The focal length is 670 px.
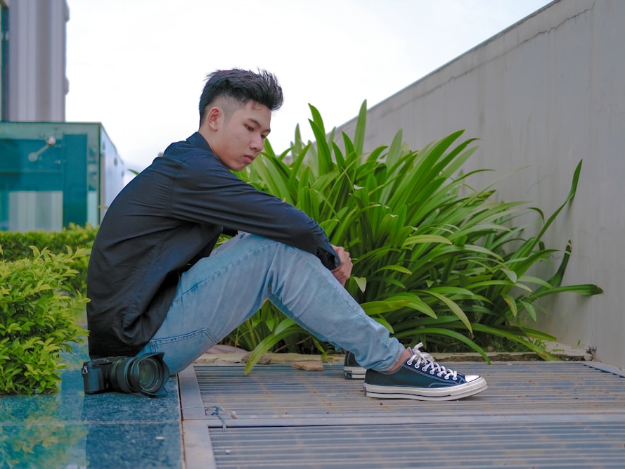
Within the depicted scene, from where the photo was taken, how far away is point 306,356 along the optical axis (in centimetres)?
275

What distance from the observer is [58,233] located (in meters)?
5.87

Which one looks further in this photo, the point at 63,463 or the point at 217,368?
the point at 217,368

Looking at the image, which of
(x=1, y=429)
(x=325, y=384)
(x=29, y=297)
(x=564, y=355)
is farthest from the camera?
(x=564, y=355)

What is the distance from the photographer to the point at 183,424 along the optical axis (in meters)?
1.65

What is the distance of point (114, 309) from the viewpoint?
186cm

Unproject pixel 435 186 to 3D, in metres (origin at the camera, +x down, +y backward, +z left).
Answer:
(-0.21, -2.98, -0.55)

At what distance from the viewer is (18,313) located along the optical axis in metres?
1.85

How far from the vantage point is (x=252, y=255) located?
6.21 ft

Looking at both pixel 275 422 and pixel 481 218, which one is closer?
pixel 275 422

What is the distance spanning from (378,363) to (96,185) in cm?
546

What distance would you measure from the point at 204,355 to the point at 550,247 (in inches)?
67.3

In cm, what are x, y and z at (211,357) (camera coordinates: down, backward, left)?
(49, -269, 41)

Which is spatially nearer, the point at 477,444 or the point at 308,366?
the point at 477,444

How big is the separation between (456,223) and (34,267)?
189cm

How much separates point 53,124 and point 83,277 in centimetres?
247

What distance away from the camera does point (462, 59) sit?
4315 mm

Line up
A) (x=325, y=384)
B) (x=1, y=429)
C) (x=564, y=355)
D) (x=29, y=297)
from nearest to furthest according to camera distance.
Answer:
1. (x=1, y=429)
2. (x=29, y=297)
3. (x=325, y=384)
4. (x=564, y=355)

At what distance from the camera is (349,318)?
6.33 feet

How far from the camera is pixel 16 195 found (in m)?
6.82

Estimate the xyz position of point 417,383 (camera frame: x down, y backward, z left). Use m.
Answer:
(0.45, -2.02, -0.32)

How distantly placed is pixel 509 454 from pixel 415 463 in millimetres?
230

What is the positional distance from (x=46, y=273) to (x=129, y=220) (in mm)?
282
